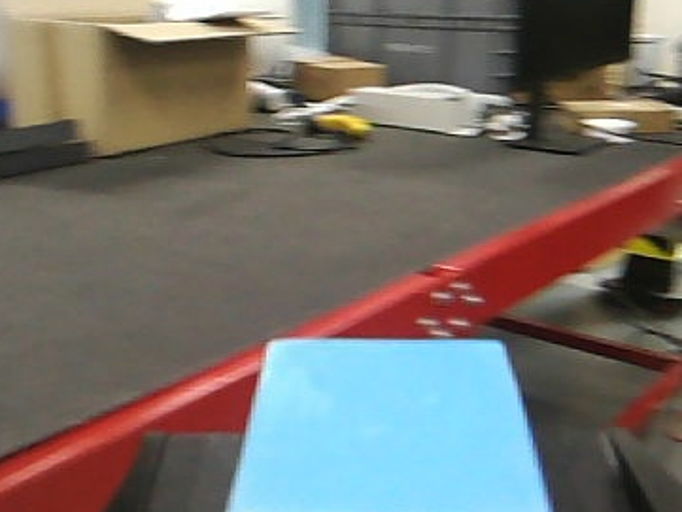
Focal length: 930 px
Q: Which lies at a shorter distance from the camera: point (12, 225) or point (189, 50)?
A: point (12, 225)
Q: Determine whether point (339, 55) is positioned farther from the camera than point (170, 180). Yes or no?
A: yes
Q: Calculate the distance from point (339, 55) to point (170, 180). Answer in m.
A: 1.06 m
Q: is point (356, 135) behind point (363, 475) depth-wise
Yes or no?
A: yes
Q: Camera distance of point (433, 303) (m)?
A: 1.09 m
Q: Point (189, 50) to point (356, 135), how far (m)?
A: 0.36 m
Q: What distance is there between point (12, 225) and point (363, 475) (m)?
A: 1.32 m
